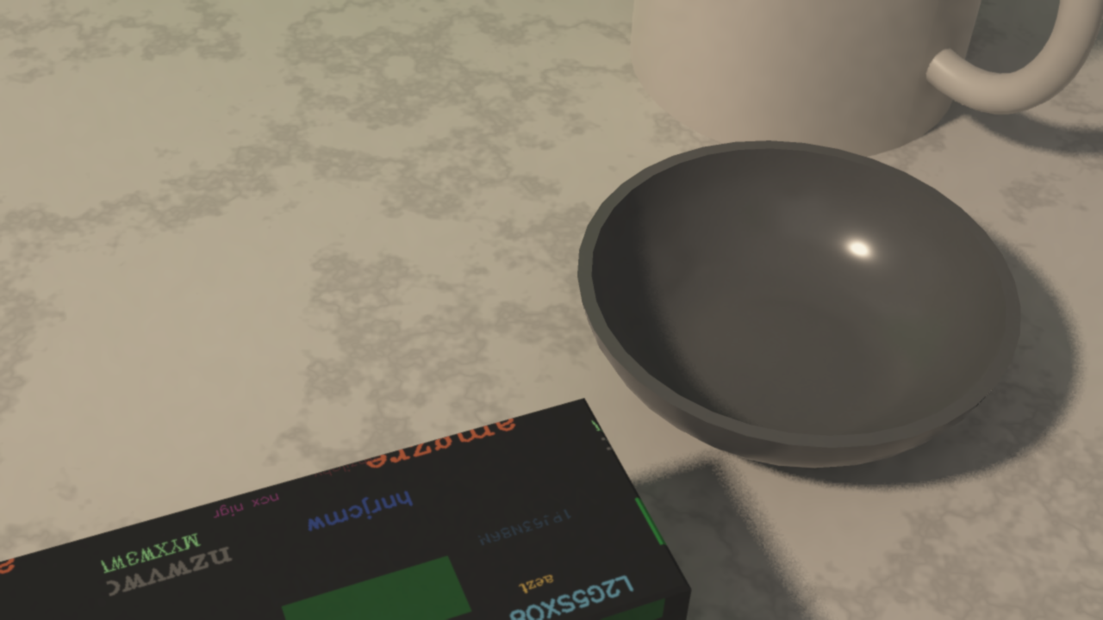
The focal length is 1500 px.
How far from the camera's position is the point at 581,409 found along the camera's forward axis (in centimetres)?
27.1

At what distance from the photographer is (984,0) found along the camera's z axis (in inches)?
17.51

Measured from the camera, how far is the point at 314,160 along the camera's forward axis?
1.247 ft

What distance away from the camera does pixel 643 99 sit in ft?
1.324

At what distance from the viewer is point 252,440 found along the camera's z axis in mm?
314

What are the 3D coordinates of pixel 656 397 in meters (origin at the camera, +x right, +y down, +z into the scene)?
(0.020, 0.017, 0.292)

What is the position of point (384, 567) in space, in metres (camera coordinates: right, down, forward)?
(-0.027, 0.042, 0.245)

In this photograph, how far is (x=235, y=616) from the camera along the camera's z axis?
0.237 m

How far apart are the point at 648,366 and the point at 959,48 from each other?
0.432 ft

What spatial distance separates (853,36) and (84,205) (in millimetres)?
191

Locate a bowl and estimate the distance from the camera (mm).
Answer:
(797, 302), 344 mm

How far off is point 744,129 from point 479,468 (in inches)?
6.22

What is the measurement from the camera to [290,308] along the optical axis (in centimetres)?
34.2

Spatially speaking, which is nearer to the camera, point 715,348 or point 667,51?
point 715,348

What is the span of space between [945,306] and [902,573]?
66 mm

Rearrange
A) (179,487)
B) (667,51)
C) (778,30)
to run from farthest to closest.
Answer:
(667,51) > (778,30) > (179,487)

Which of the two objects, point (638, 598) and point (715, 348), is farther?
point (715, 348)

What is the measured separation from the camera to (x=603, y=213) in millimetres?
328
